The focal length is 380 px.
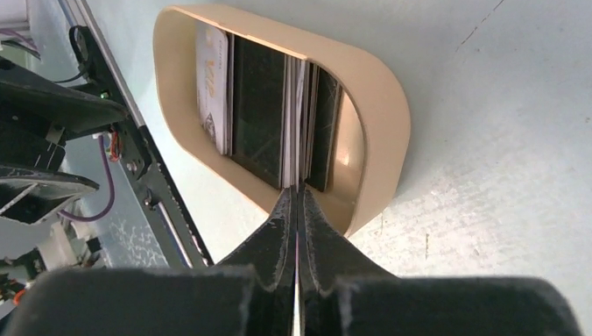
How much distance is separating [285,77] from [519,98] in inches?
4.36

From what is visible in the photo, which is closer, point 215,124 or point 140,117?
point 215,124

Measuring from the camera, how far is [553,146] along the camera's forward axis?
142mm

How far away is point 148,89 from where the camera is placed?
0.40 metres

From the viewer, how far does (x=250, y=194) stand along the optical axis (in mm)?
237

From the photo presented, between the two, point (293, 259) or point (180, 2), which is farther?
point (180, 2)

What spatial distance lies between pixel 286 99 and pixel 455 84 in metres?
0.09

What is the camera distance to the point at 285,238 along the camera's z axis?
0.09m

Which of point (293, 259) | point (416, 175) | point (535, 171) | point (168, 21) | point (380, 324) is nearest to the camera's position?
point (380, 324)

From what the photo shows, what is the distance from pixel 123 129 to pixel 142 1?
0.17m

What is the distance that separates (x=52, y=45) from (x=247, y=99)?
1.858ft

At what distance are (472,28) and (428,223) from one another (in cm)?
9.7

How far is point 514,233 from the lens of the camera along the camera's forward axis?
0.17 metres

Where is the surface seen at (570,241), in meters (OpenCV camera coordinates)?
(0.110, 0.029, 0.149)

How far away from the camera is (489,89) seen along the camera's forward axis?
0.499 feet

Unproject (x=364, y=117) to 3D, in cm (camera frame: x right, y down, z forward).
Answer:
(2.7, -2.0, 15.0)

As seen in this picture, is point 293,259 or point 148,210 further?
point 148,210

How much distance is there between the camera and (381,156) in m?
0.16

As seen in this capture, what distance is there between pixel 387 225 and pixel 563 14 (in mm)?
132

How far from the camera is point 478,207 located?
0.17 m

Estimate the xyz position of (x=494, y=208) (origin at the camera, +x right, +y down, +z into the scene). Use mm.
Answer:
(89, 18, 168)

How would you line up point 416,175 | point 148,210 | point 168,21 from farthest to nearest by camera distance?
point 148,210 → point 168,21 → point 416,175

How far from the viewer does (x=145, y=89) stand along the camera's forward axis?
0.41 m
